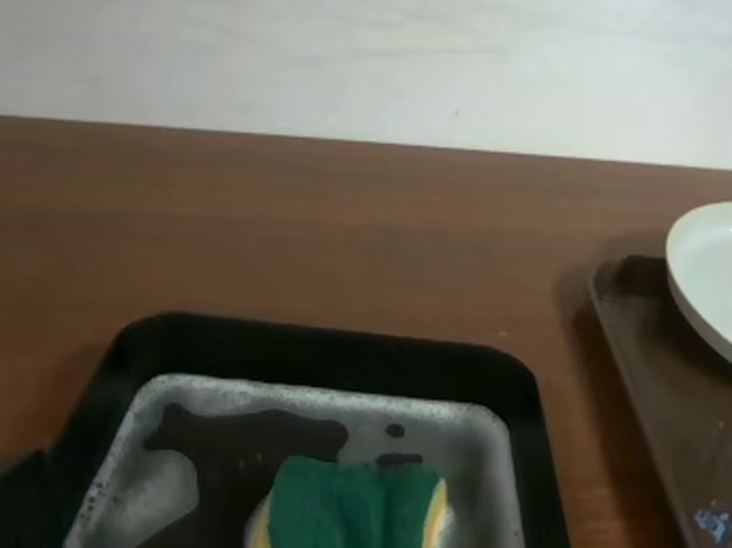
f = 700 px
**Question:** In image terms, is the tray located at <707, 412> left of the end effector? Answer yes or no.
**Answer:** no

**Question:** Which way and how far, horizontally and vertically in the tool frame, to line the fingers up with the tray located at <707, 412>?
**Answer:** right: 0.161 m, down: 0.175 m

